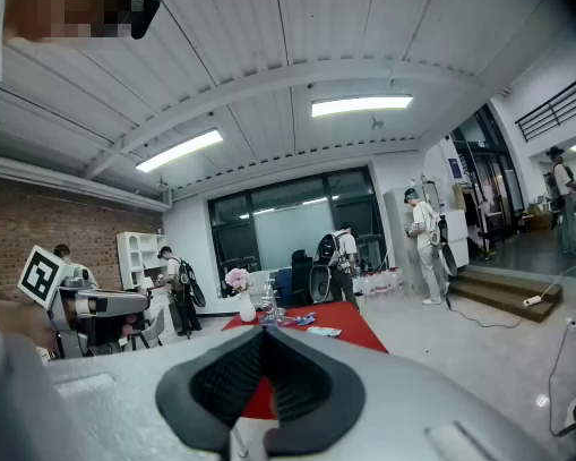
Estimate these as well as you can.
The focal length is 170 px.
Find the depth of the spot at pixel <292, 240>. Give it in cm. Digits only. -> 349.2
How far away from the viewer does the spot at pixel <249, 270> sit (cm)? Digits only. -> 347.7
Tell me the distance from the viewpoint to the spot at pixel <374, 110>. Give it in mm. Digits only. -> 2195
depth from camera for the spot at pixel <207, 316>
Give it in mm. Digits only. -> 3092
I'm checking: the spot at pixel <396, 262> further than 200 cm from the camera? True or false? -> True
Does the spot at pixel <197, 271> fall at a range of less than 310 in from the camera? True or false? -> True
